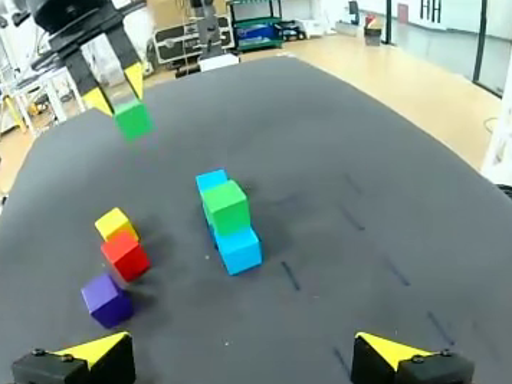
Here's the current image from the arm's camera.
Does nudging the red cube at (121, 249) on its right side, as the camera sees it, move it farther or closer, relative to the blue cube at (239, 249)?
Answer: farther
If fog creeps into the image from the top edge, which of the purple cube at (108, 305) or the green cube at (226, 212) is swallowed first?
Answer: the green cube
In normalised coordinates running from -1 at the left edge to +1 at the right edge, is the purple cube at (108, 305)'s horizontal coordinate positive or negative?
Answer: negative
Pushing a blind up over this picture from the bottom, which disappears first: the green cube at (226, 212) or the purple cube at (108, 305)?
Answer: the purple cube
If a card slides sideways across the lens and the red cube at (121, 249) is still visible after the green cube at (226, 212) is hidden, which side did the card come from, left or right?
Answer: right
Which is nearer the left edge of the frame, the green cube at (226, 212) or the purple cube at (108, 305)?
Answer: the purple cube
